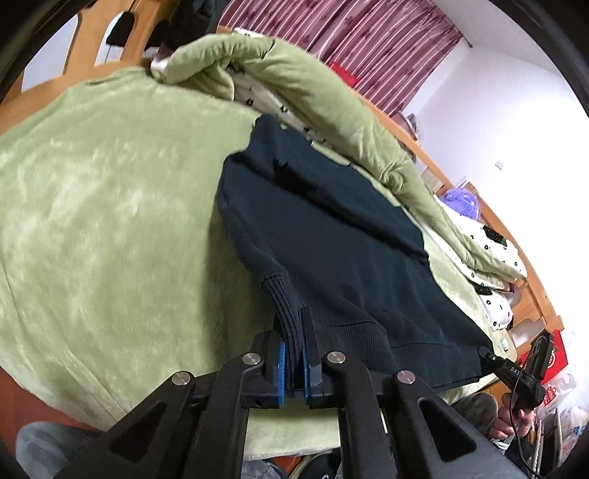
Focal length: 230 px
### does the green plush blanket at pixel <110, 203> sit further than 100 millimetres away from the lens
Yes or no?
Yes.

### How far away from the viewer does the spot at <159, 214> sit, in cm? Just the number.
19.5

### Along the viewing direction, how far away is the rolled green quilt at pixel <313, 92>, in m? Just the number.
0.545

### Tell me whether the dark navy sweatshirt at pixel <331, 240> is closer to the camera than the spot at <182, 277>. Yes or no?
No.

